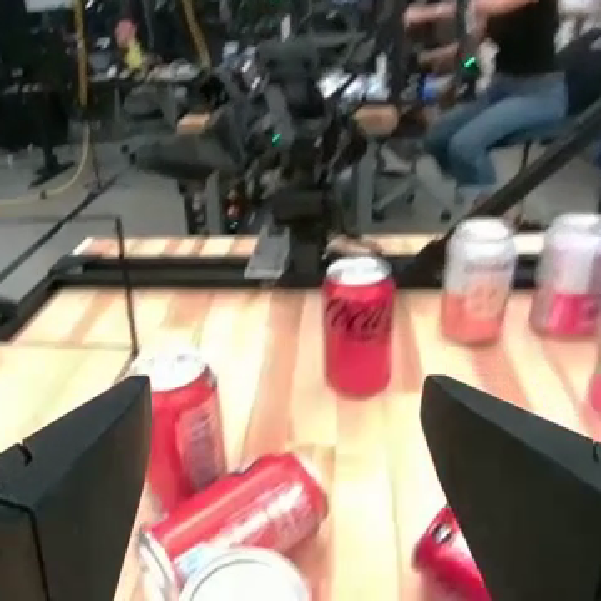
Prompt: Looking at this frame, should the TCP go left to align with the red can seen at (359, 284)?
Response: no

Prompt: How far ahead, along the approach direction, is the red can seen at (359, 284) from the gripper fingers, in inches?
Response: 14.2

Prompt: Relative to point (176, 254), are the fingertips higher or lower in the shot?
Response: lower

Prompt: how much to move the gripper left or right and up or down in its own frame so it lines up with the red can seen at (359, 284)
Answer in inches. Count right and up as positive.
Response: (3.8, -3.6)

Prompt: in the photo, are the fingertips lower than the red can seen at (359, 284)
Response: yes

